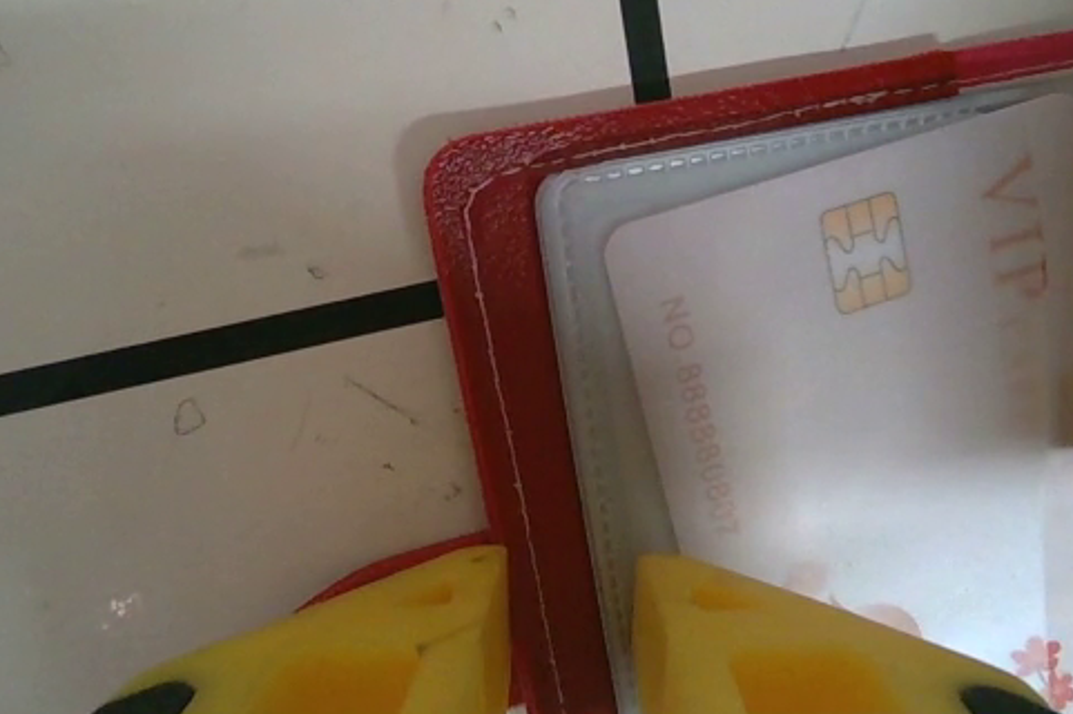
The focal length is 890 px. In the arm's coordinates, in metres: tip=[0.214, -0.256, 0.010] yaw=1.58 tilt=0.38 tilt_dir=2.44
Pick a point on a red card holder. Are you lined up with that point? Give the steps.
Red card holder: pixel (482, 378)
Spot straight below the gripper: (575, 592)
Error right in the picture ≈ -0.010 m
Error up in the picture ≈ 0.024 m
Picture right, in the arm's axes = (cos(yaw), sin(yaw)) = (cos(1.58), sin(1.58)) = (-0.009, 1.000)
Picture up, in the arm's axes = (-sin(yaw), cos(yaw)) = (-1.000, -0.009)
Move = error right × picture right + error up × picture up = -0.010 × (-0.009, 1.000) + 0.024 × (-1.000, -0.009) = (-0.024, -0.010) m
Goal = tip + move = (0.214, -0.256) + (-0.024, -0.010) = (0.190, -0.266) m
Distance to move = √((-0.024)² + (-0.010)²) = 0.026 m
Lined up (within 0.02 m)? 0.026 ≥ 0.02, so no
